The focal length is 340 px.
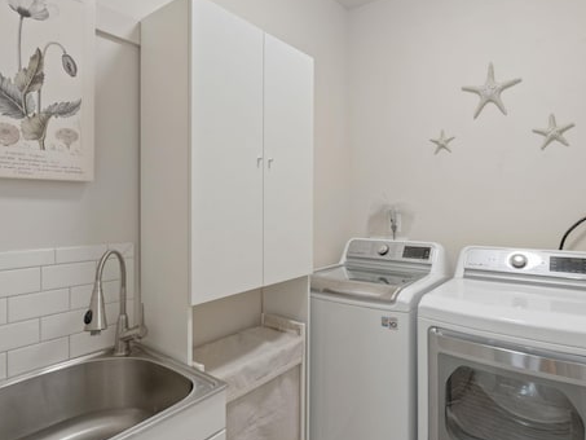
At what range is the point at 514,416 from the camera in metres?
1.26

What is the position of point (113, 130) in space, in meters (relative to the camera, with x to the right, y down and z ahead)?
(-0.68, -0.35, 1.39)

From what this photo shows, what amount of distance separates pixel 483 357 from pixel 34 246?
164 cm

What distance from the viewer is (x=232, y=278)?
1338 millimetres

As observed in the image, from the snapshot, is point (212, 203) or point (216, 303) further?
point (216, 303)

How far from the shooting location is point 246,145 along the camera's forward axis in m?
1.39

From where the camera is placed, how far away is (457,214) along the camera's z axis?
2107 millimetres

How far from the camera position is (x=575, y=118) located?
1.69 meters

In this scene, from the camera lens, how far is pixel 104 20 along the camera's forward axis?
133 centimetres

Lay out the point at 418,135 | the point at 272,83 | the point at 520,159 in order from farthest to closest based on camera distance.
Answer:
the point at 418,135 → the point at 520,159 → the point at 272,83

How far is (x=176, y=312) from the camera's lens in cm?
128

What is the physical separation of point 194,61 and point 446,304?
134 cm

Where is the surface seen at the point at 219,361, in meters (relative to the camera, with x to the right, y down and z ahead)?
(-0.29, 0.58, 1.45)

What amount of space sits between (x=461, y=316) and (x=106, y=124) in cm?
157

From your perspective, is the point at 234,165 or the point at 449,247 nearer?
the point at 234,165

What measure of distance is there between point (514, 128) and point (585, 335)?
1.28 metres

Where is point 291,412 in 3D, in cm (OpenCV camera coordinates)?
(0, 90, 163)

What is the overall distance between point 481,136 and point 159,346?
6.69 ft

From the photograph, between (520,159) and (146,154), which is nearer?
(146,154)

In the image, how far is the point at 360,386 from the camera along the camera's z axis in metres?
1.63

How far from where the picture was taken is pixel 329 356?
1.74m

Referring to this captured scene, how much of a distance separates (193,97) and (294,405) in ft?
4.65

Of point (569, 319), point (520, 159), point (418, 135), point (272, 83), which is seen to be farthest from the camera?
point (418, 135)
